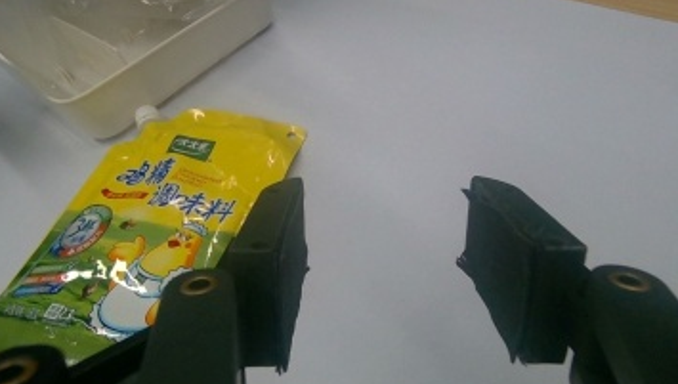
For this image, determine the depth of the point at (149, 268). around 9.6 inches
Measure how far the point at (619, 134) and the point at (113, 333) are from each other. around 13.1 inches
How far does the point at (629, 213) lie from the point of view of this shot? around 9.3 inches
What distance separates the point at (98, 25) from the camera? around 16.4 inches
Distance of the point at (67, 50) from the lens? around 15.9 inches
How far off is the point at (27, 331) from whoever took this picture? around 9.1 inches
